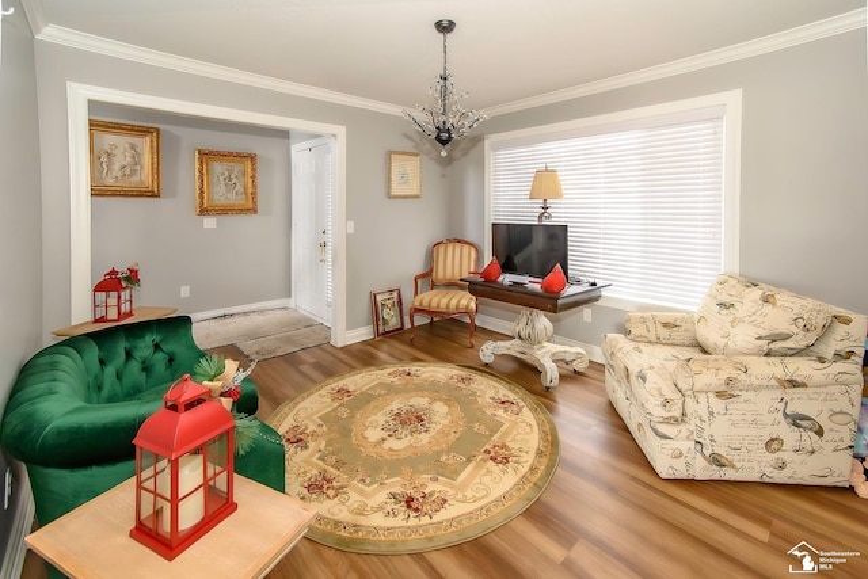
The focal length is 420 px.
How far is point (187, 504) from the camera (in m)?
1.033
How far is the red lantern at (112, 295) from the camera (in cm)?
276.4
